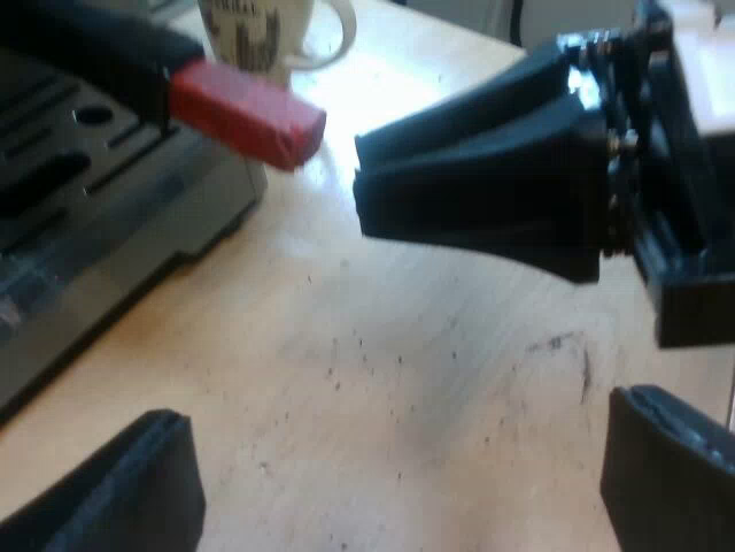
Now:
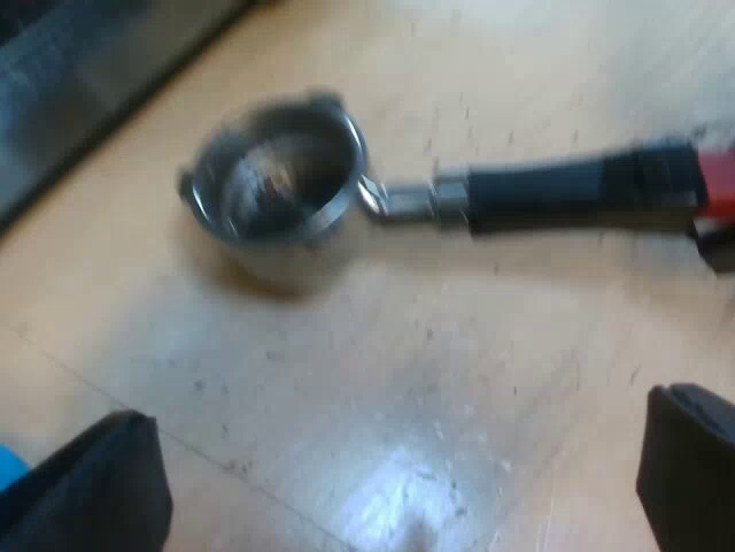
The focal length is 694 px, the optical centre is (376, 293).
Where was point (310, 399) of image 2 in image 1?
out of view
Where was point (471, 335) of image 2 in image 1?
[377, 531]
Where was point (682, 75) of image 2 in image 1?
[529, 292]
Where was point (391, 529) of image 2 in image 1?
out of view
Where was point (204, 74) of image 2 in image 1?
[122, 324]
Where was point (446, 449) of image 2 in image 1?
out of view
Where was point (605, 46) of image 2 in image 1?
[464, 275]
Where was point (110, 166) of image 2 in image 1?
[33, 411]
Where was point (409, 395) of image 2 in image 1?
out of view
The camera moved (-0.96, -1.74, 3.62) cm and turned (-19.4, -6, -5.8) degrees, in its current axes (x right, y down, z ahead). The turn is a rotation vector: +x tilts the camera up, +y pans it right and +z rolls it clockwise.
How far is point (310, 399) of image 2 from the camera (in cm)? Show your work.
In image 1: out of view, so can't triangulate
Depth ~ 24.3 cm
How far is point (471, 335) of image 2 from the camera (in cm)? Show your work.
In image 1: (377, 531)
Lens distortion: small
With the camera's turn undone = (377, 531) rotated by (19.4, 6, 5.8) degrees = (437, 290)
Disparity in y = 290 - 335 = -45 px
Pixels from centre = 290 - 293 = -3 px
Depth = (focal length * move down - pixels from centre * move ahead) / disparity = (694 * (-1.74) - (-3) * 3.62) / (-45) = (-1207.56 - (-10.86)) / (-45) = -1196.7 / (-45) = 26.6 cm
